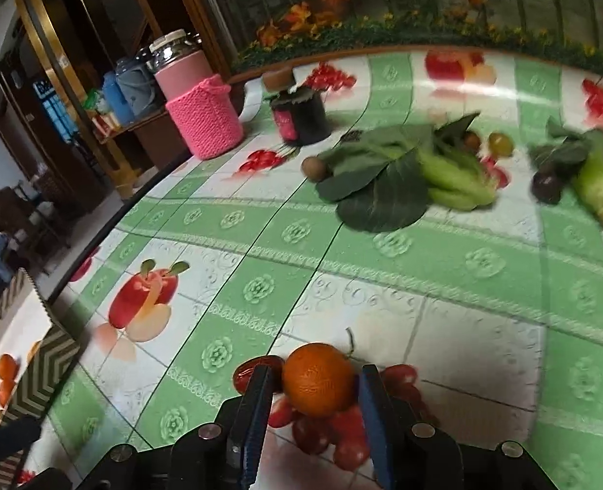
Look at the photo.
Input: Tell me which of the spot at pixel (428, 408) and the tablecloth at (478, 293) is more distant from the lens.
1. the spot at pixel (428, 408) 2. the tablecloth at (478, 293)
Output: 2
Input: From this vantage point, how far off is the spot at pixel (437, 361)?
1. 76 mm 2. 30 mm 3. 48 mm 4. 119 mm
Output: 4
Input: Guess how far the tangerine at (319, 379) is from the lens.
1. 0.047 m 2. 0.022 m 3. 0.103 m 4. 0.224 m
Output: 3
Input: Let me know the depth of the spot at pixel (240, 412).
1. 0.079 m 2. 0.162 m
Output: 1
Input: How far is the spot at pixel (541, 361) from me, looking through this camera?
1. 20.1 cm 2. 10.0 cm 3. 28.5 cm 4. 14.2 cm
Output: 2
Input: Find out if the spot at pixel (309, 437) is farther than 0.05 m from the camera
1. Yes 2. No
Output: 1
